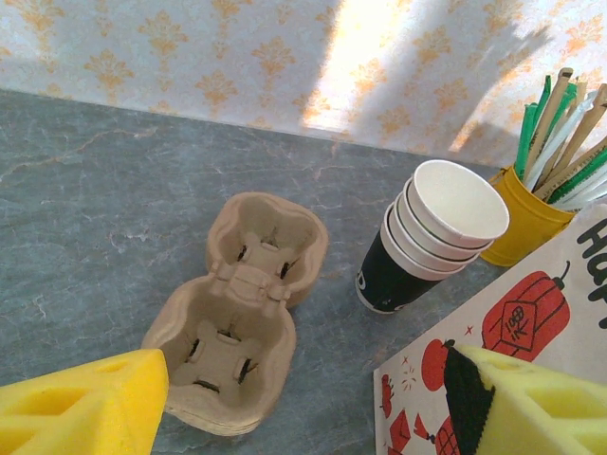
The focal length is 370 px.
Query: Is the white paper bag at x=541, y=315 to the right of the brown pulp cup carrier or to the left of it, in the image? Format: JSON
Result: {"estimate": "right"}
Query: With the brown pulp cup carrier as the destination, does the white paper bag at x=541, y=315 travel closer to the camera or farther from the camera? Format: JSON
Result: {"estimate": "farther"}
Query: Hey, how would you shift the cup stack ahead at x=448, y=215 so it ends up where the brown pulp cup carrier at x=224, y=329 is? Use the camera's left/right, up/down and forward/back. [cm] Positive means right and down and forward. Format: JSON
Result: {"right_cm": -18.8, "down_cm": 9.8, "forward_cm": 1.1}
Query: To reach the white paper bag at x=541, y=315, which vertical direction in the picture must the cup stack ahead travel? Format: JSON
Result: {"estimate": "down"}
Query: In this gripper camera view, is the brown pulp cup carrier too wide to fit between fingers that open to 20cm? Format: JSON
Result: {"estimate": false}
